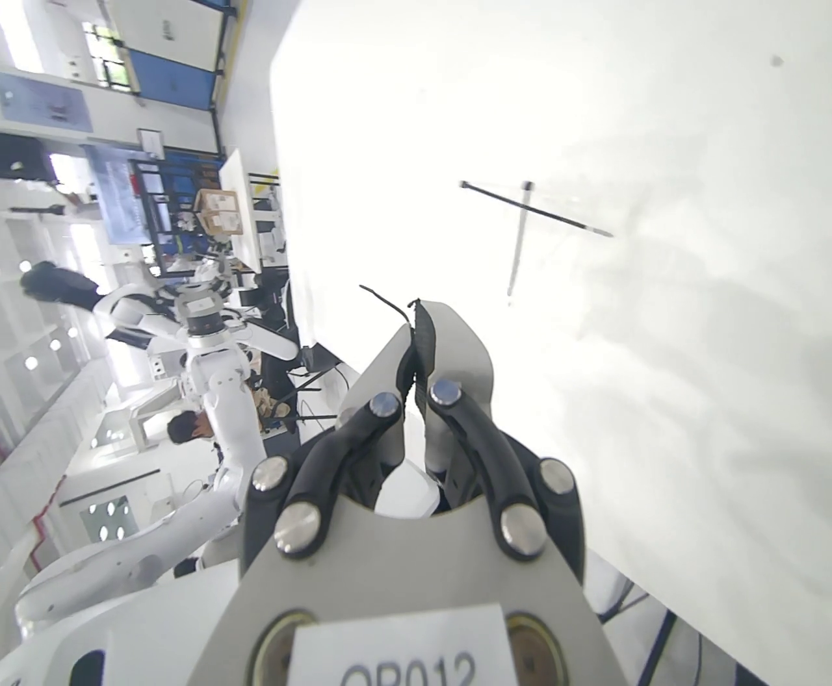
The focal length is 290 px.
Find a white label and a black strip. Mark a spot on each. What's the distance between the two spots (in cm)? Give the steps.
White label: pixel (443, 646), depth ≈ 4.3 cm
Black strip: pixel (145, 475), depth ≈ 360.4 cm
Offset across the image ≈ 407.2 cm
Depth offset = 360.4 - 4.3 = 356.1 cm
Distance = √(offset across the image² + depth offset²) = √(407.2² + 356.1²) = 540.9 cm
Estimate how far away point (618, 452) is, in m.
0.19
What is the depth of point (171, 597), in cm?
37.2
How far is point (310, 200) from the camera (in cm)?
57.8
